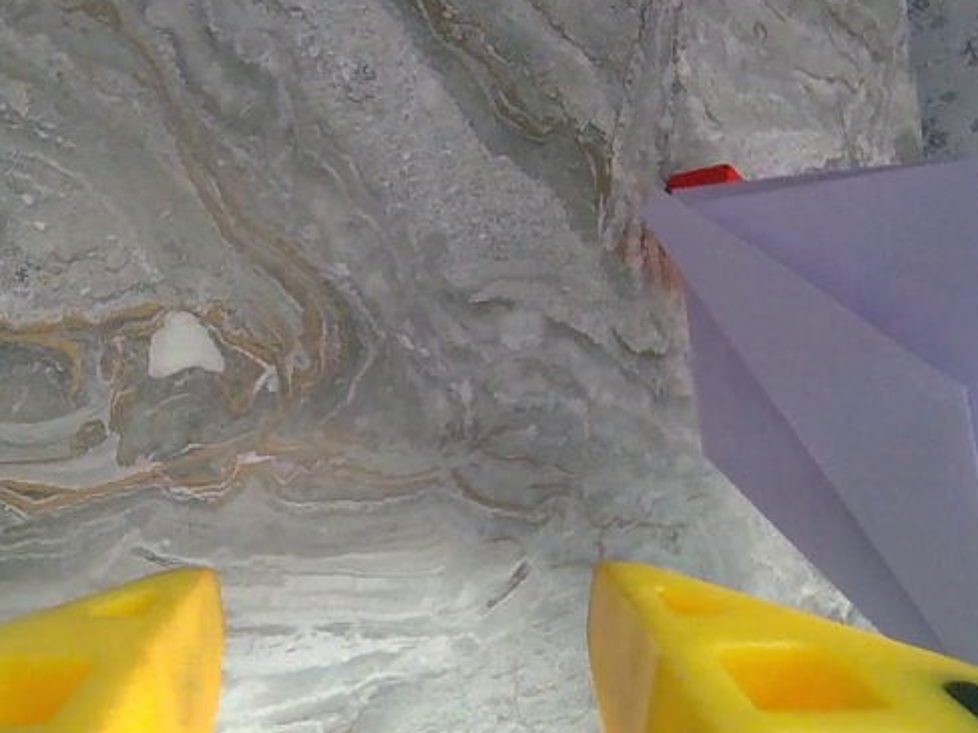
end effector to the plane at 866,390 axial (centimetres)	12.7
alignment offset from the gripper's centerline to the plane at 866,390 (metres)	right 0.135, down 0.046
